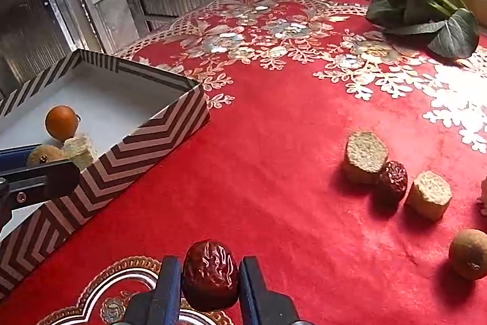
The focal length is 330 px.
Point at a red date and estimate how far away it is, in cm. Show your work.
Location: (210, 273)
Endpoints: (210, 240), (210, 310)
Span in the image = 310 - 240 = 70 px
True span ≈ 2.6 cm
Distance = focal length * true span / span in the image = 330 * 2.6 / 70 = 12.3 cm
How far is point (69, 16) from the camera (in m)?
1.71
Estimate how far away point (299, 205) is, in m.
0.20
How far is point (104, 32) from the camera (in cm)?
194.2
